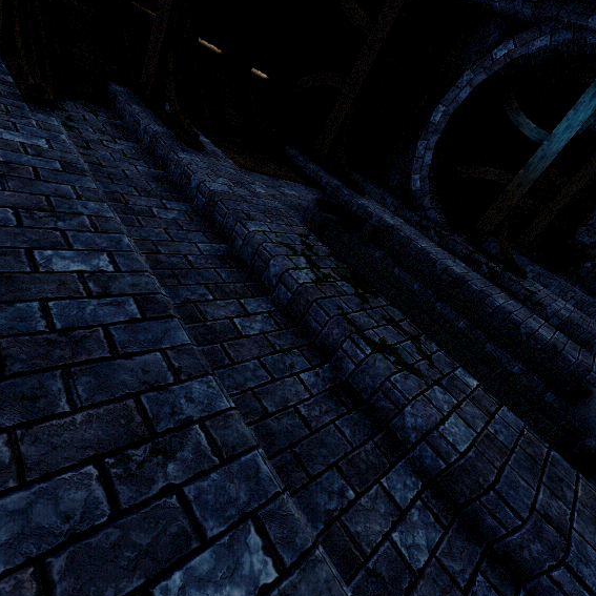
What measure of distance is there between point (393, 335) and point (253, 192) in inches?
90.3

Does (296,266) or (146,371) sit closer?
(146,371)

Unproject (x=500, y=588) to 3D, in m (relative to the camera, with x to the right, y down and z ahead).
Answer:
(0.98, 1.41, 1.72)

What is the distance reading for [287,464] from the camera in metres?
1.67

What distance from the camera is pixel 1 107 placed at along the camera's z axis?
100 inches

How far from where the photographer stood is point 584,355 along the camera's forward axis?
16.4 ft

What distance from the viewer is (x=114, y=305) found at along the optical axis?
153 centimetres

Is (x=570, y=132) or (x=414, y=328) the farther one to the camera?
(x=570, y=132)

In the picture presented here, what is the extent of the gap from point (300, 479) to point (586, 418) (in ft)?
10.4

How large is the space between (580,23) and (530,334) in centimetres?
630

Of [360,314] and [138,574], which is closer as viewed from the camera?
[138,574]

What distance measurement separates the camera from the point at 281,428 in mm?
1820

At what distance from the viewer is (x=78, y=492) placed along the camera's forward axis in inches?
37.0

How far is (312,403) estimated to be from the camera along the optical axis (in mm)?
2080

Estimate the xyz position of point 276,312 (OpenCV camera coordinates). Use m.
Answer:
(-0.17, 0.11, 2.67)

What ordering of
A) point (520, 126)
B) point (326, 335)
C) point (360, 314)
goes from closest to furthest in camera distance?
point (326, 335)
point (360, 314)
point (520, 126)

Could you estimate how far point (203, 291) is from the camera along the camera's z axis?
243cm

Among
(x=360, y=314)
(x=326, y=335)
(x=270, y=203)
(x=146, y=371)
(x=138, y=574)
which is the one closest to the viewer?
(x=138, y=574)

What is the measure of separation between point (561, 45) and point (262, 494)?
9856 millimetres

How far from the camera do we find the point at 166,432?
1.19 meters

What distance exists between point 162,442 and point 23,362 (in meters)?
0.56

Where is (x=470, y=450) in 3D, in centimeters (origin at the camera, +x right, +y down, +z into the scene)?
(97, 86, 197)

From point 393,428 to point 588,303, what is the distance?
1312cm
